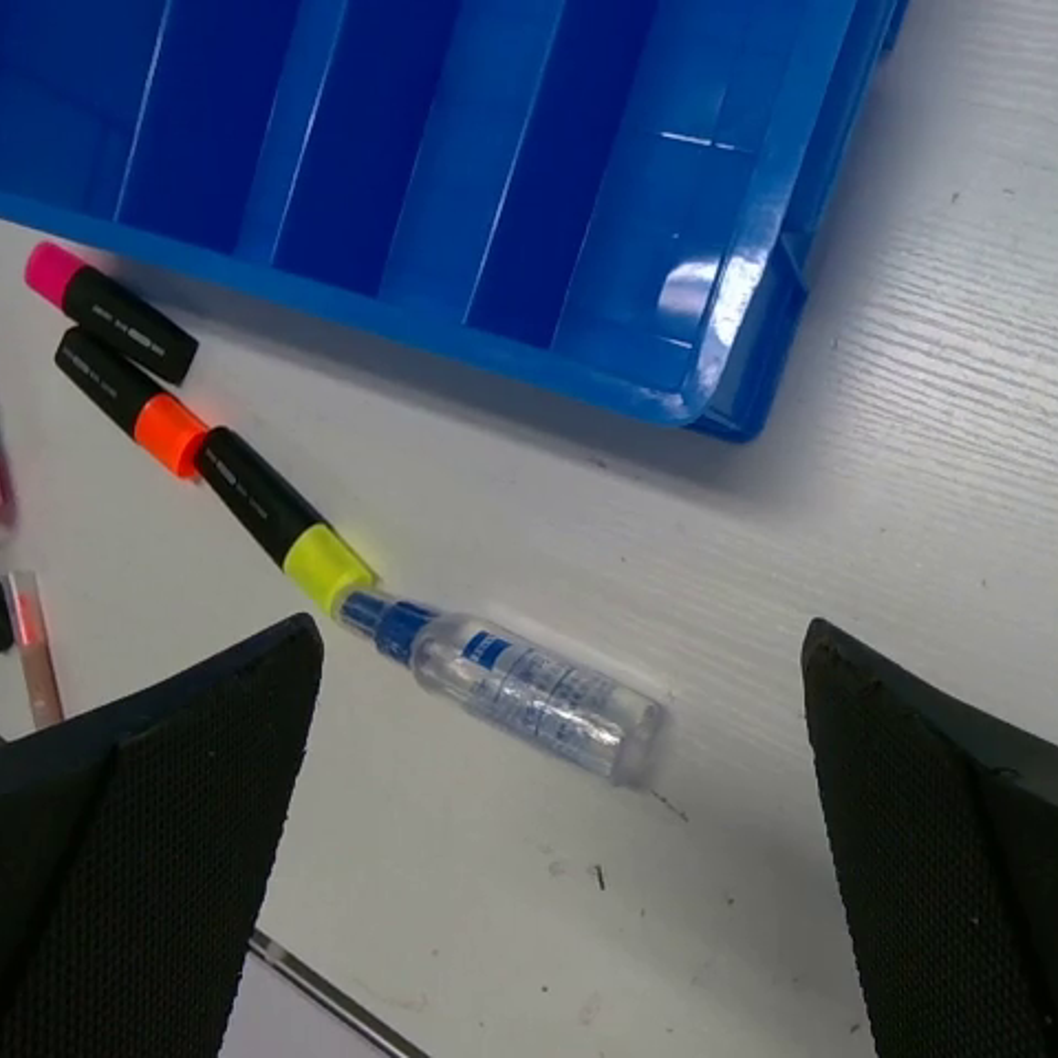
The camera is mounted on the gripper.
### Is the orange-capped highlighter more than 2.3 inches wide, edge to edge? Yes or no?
No.

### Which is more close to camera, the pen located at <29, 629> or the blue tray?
The blue tray.

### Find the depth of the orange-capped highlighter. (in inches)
About 15.5 inches.

